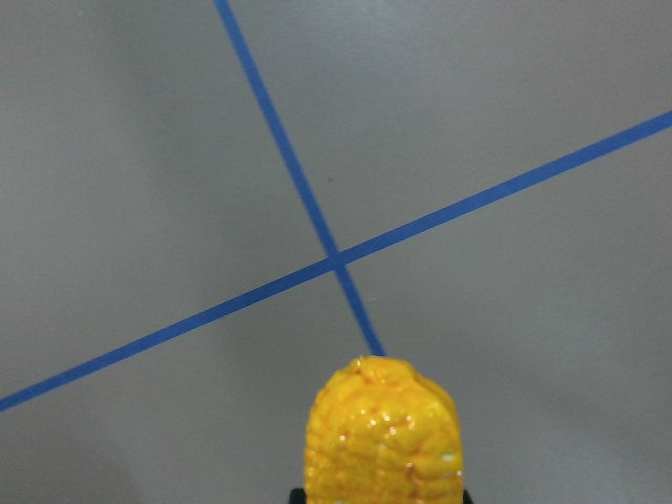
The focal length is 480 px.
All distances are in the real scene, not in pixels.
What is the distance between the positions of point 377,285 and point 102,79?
0.27 m

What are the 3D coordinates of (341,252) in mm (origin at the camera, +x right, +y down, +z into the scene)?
(4, 2, 366)

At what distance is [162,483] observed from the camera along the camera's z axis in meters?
0.41

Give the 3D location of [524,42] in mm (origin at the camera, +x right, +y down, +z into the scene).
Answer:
(131, -145, 338)

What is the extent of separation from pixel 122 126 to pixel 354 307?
0.23m

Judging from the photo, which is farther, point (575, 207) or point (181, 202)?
point (181, 202)

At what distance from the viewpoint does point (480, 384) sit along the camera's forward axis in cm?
36.1

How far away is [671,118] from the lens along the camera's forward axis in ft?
1.08

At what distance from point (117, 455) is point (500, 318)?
1.107 feet

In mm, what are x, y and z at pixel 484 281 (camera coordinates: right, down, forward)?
(108, 23, 355)

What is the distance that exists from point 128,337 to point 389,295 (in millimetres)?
218

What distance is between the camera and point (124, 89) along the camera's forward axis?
0.38 m

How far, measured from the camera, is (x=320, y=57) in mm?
357

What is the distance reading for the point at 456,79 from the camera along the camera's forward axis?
1.136ft

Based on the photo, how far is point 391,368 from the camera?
0.17 meters

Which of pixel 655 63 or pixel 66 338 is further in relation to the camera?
pixel 66 338

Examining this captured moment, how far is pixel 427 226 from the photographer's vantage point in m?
0.35

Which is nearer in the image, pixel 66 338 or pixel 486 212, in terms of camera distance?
pixel 486 212

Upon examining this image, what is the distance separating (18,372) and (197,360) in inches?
6.50

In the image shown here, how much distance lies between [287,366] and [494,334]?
16.1cm

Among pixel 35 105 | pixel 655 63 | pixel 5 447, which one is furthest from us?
pixel 5 447

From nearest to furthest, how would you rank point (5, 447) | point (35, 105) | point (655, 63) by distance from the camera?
point (655, 63) < point (35, 105) < point (5, 447)

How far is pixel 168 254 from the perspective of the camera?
1.278 ft
